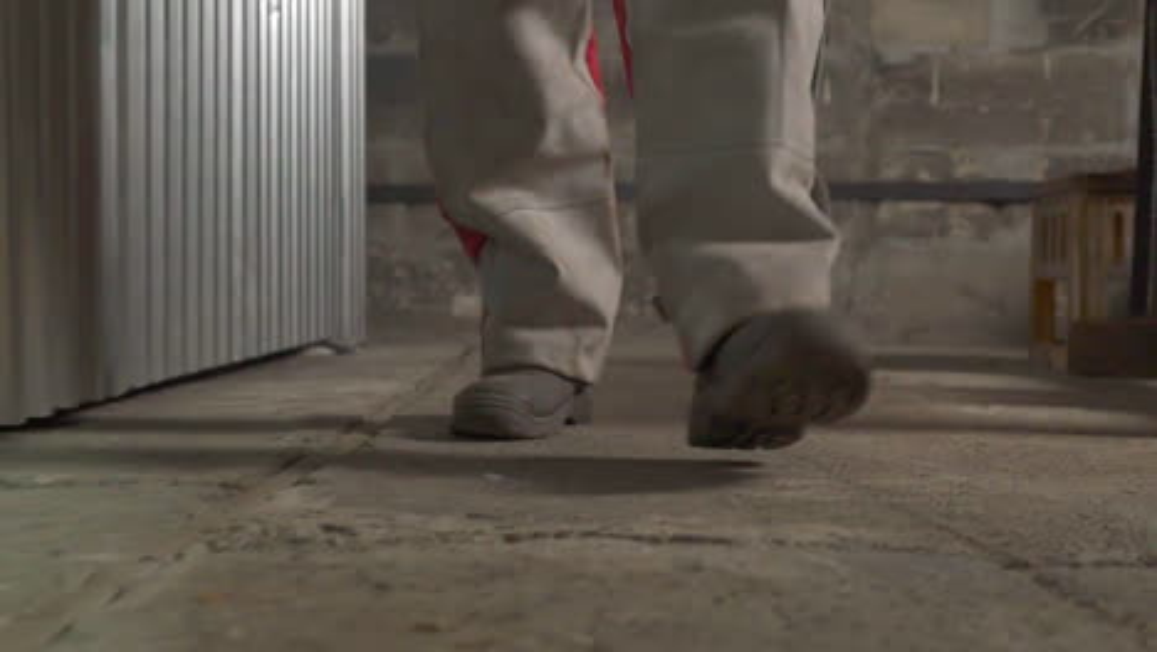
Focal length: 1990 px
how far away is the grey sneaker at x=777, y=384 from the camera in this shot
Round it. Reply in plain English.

About 2.3 metres.

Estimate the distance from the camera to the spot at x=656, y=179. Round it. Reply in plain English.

It's 2.4 metres away.

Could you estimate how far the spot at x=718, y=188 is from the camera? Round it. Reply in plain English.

Depth: 2.4 metres.

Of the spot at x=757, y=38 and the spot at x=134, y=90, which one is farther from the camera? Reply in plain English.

Farther: the spot at x=134, y=90

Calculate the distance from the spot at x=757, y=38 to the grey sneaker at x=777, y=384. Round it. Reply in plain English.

My estimate is 0.4 metres.

